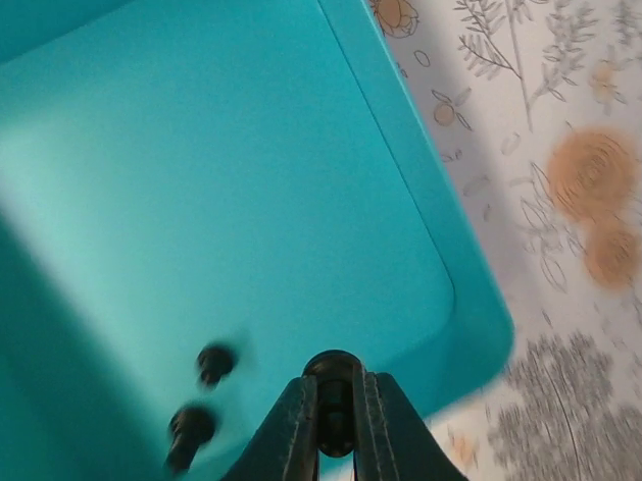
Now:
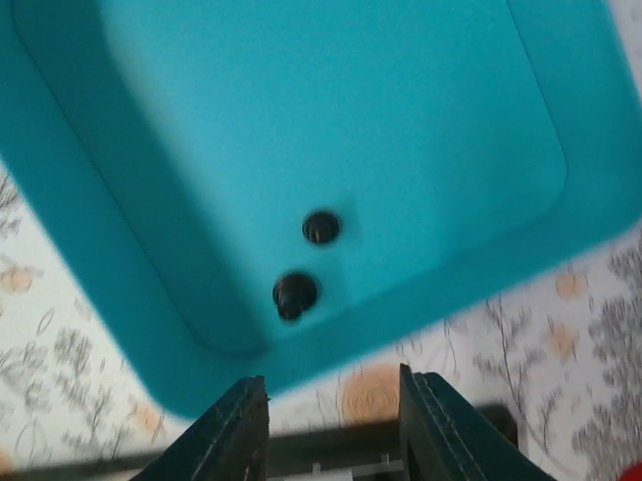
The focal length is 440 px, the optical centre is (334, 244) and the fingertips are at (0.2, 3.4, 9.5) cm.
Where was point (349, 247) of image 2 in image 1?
[247, 376]
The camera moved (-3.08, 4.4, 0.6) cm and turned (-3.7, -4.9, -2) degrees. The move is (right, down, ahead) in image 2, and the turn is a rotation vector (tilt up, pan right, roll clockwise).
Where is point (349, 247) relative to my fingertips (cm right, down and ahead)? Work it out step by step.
Same point in image 1: (247, 376)
Lens distortion: small
Without the rotation = (247, 376) rotated by (3.7, 4.9, 2) degrees = (283, 342)
Parallax in y = 342 - 247 = 95 px
Pixels from centre = 342 - 244 = 98 px
Depth = (focal length * move down - pixels from centre * move ahead) / parallax = (440 * 4.4 - 98 * 0.6) / 95 = (1936 - 58.8) / 95 = 1877.2 / 95 = 19.8 cm
Right of the camera = (x - centre x) * depth / focal length = (349 - 334) * 19.8 / 440 = 0.7 cm
Down from the camera = (y - centre y) * depth / focal length = (247 - 244) * 19.8 / 440 = 0.1 cm
Offset = (right, down, depth) - fingertips = (0.7, 0.1, 19.8) - (0.2, 3.4, 9.5) = (0.5, -3.3, 10.3) cm
Between the fingers? no
